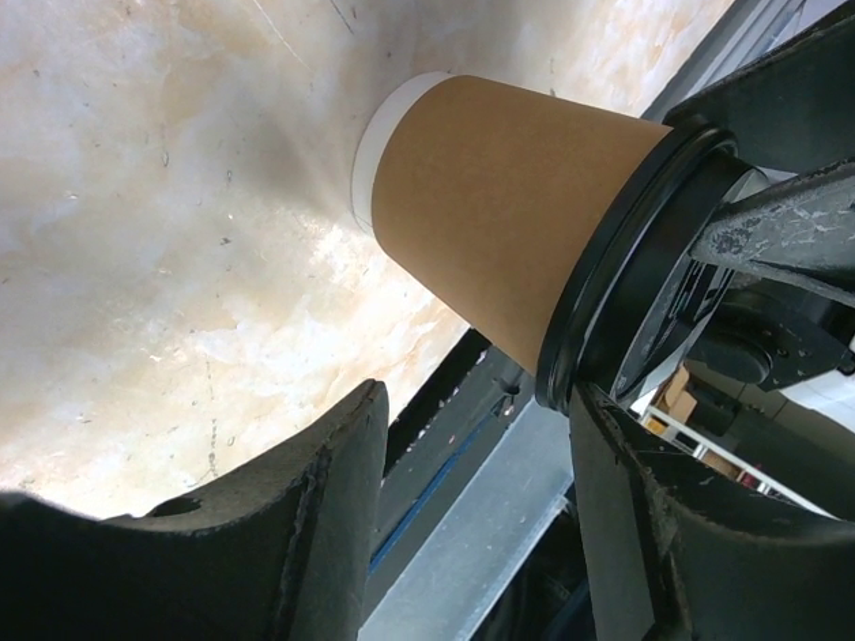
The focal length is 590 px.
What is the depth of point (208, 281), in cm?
15.9
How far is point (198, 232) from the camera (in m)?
0.148
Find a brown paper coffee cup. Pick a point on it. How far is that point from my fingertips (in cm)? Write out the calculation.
Where the fingertips would meet: pixel (475, 391), depth ≈ 14.9 cm
Brown paper coffee cup: pixel (496, 165), depth ≈ 15.1 cm
Forward = object depth - fingertip depth = 15.1 - 14.9 = 0.2 cm
Right of the fingertips ≈ 0.5 cm
Down from the fingertips ≈ -5.8 cm
Distance = √(forward² + right² + down²) = √(0.2² + 0.5² + (-5.8)²) = 5.8 cm
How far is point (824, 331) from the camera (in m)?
0.310
